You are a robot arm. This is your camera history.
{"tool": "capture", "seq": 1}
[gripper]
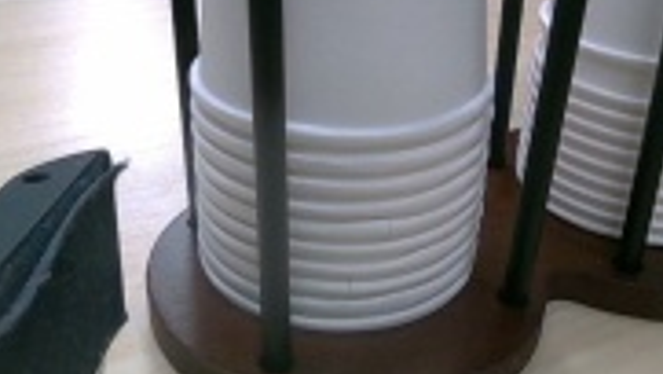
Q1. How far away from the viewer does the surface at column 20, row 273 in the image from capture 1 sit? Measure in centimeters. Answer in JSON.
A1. {"result_cm": 7.4}

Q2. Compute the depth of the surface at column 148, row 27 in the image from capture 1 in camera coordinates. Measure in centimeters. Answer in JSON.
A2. {"result_cm": 43.8}

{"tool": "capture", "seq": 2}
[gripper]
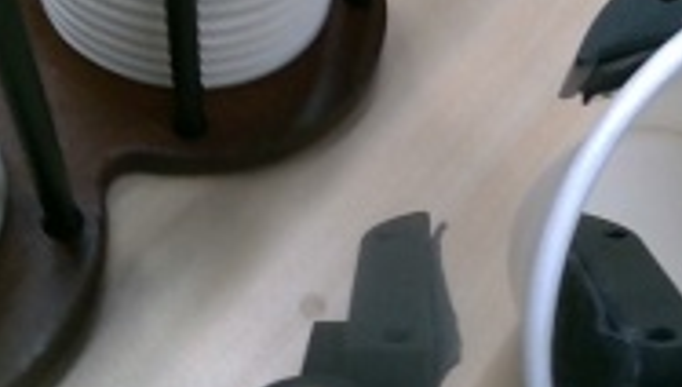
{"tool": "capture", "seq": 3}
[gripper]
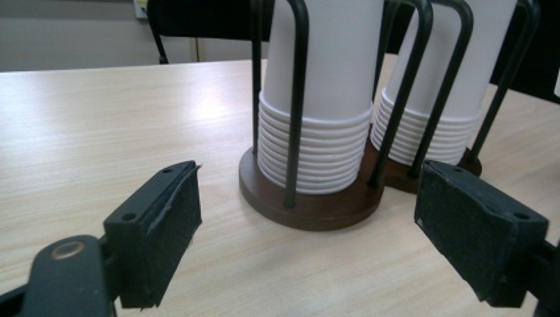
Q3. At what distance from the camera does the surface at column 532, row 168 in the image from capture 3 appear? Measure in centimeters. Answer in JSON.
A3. {"result_cm": 26.1}

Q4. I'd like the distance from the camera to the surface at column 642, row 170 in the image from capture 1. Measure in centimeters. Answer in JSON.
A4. {"result_cm": 20.6}

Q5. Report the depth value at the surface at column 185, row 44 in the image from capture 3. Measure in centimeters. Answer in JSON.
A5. {"result_cm": 143.5}

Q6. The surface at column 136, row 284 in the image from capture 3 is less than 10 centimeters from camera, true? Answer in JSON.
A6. {"result": true}

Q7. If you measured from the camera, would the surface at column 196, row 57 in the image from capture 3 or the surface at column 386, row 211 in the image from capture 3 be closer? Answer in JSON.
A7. {"result": "surface at column 386, row 211 in the image from capture 3"}

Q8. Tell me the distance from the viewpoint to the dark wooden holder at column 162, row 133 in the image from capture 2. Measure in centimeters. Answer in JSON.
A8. {"result_cm": 19.8}

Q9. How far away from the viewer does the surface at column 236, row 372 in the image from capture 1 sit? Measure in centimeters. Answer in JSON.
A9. {"result_cm": 18.2}

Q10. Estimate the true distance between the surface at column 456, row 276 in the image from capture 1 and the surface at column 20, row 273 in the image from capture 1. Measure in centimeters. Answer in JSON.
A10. {"result_cm": 14.3}

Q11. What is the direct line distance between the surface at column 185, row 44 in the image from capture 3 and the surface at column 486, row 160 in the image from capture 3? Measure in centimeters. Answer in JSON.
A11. {"result_cm": 146.4}

